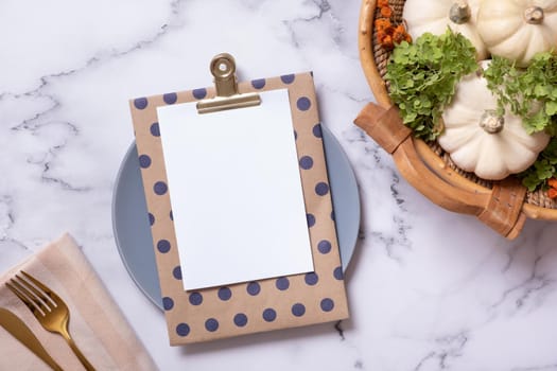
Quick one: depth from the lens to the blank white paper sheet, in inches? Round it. 43
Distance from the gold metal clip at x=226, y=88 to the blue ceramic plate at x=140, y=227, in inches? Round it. 7
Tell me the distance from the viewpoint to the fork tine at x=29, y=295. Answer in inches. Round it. 43
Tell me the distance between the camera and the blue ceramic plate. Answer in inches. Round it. 43
